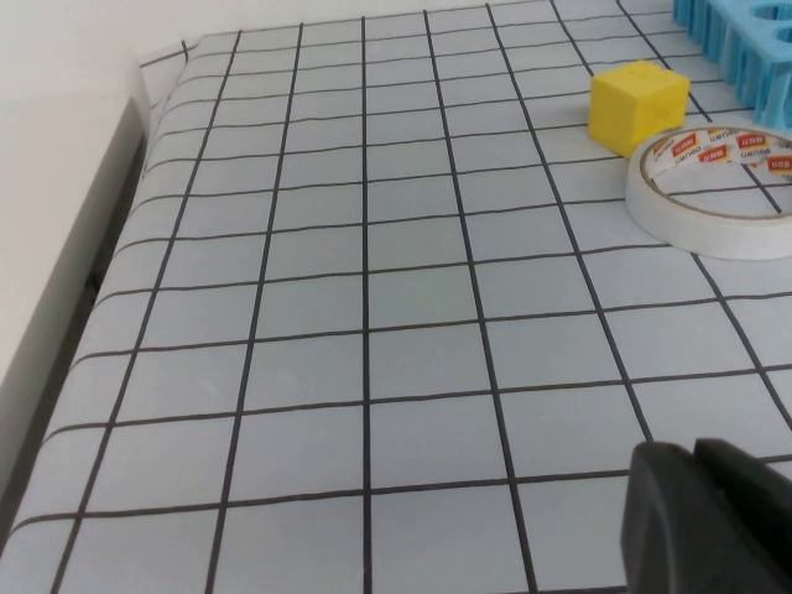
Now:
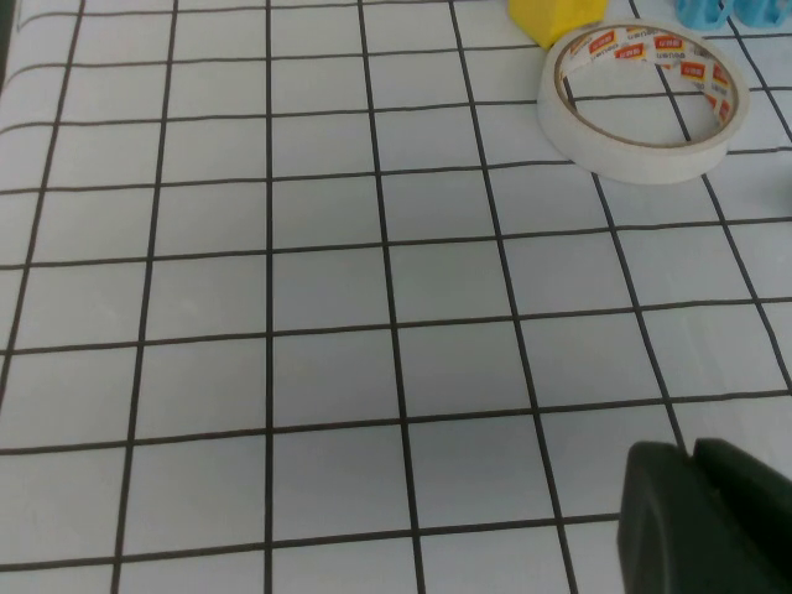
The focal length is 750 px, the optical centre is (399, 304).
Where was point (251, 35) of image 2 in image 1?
[349, 166]
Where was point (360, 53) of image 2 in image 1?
[449, 173]
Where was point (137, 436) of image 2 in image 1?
[231, 498]
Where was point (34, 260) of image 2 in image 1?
[142, 346]
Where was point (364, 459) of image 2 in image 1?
[470, 519]
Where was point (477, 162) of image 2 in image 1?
[569, 249]
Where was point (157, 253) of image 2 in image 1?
[258, 336]
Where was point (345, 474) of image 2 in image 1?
[451, 534]
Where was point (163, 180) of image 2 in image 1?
[267, 277]
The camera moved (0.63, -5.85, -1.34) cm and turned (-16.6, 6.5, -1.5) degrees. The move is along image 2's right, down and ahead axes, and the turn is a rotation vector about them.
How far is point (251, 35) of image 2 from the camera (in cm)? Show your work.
In image 1: (349, 166)
Lens distortion: small
Corrected for the turn = (349, 166) rotated by (16.6, -6.5, 1.5) degrees = (259, -86)
Parallax in y = -86 - 35 = -121 px
Pixels from centre = -86 - 304 = -390 px
Depth = (focal length * move down - pixels from centre * move ahead) / parallax = (750 * (-5.85) - (-390) * (-1.34)) / (-121) = (-4387.5 - 522.6) / (-121) = -4910.1 / (-121) = 40.6 cm
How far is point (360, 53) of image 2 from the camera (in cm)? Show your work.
In image 1: (449, 173)
Lens distortion: small
Corrected for the turn = (449, 173) rotated by (16.6, -6.5, 1.5) degrees = (371, -69)
Parallax in y = -69 - 53 = -122 px
Pixels from centre = -69 - 304 = -373 px
Depth = (focal length * move down - pixels from centre * move ahead) / parallax = (750 * (-5.85) - (-373) * (-1.34)) / (-122) = (-4387.5 - 499.82) / (-122) = -4887.32 / (-122) = 40.1 cm
